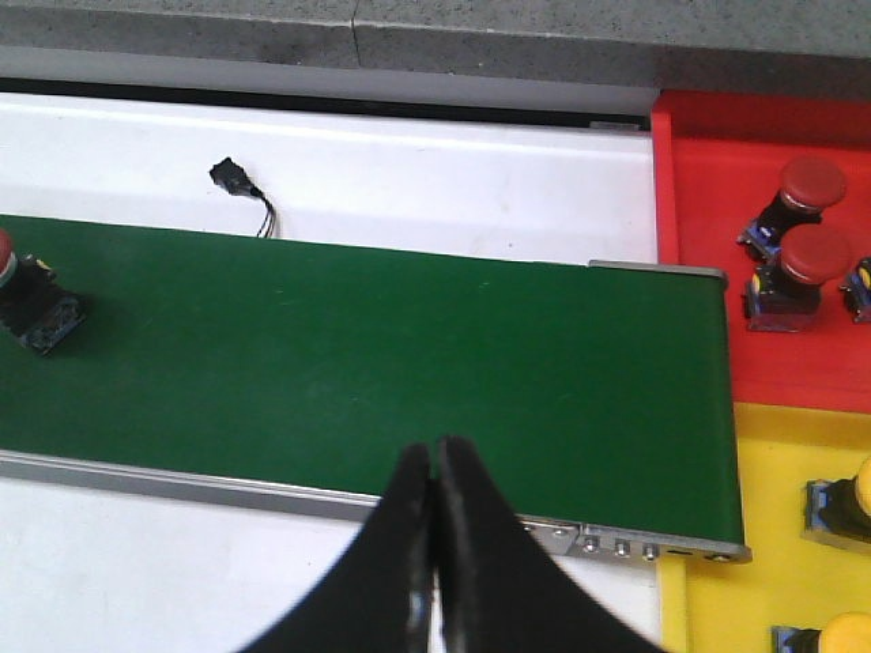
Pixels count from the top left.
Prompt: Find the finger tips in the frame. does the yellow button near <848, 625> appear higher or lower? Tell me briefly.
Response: In the frame, the yellow button near <848, 625> appears lower than the finger tips.

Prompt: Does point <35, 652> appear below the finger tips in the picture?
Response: Yes.

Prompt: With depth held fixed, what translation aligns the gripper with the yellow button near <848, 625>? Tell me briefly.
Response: About 0.176 m right and 0.156 m down.

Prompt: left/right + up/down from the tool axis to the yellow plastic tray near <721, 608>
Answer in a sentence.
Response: It needs 0.151 m right and 0.201 m down.

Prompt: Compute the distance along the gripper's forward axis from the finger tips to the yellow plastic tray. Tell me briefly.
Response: Roughly 0.177 m ahead of the tips.

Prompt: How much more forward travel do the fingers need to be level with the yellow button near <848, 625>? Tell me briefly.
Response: About 0.121 m along the axis.

